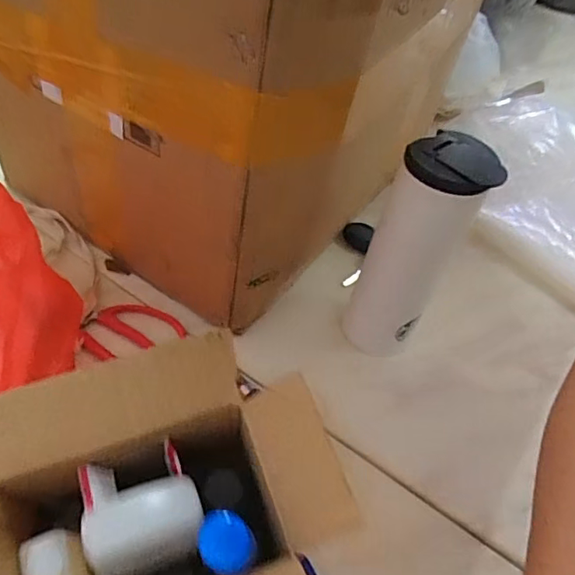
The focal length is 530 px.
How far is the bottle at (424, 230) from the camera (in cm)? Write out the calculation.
Endpoints: (476, 138), (348, 342)
True size ≈ 21.1 cm
Size in pixels = √((476 - 348)² + (342 - 138)²) = 241 px
Depth = focal length · true size / size in pixels = 530 · 21.1 / 241 = 46.4 cm
